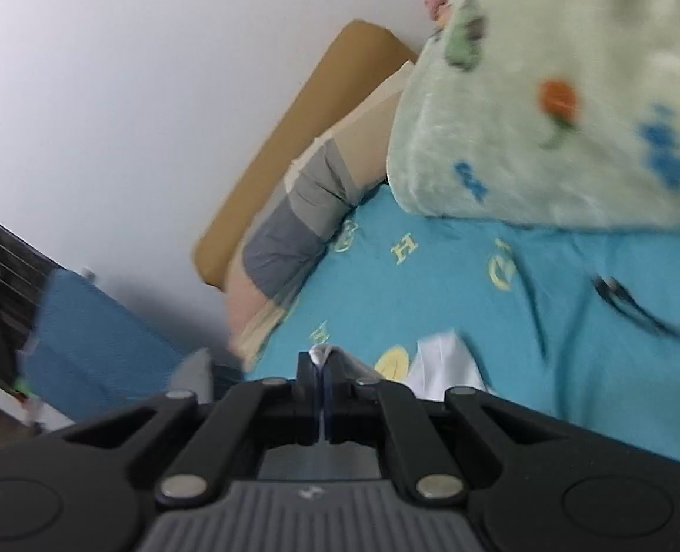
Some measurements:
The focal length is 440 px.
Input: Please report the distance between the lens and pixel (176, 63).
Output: ~105cm.
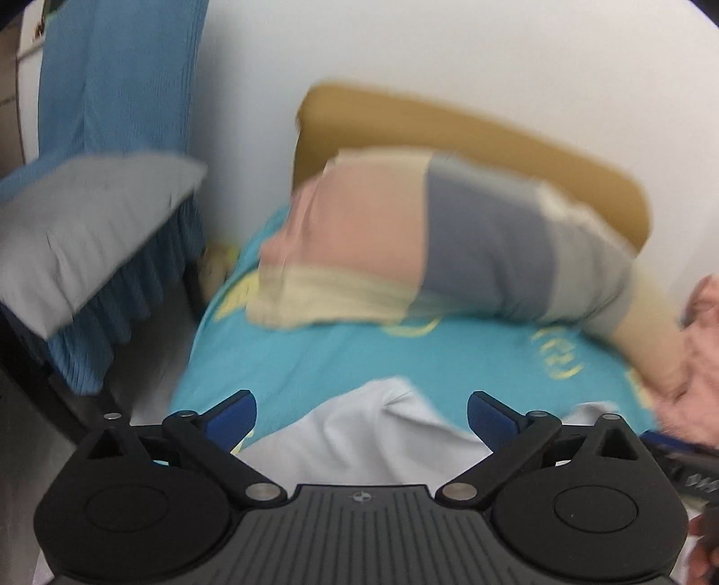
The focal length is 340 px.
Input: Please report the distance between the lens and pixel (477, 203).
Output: ~30cm.
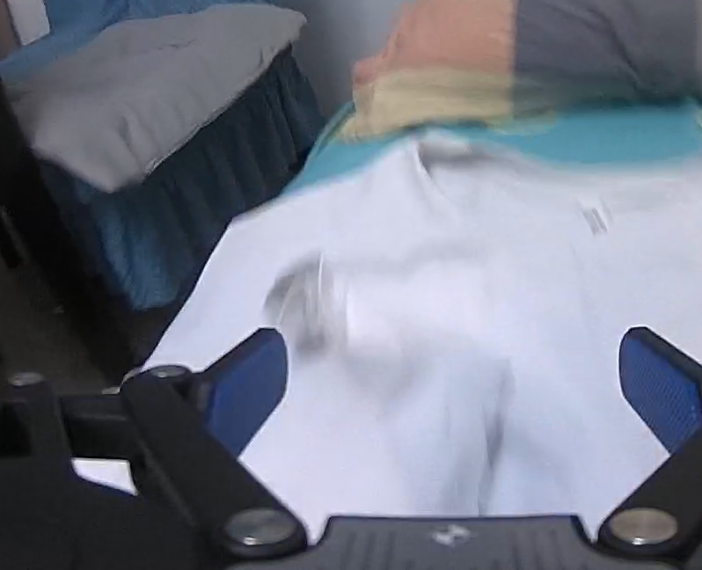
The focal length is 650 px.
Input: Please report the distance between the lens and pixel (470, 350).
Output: ~31cm.
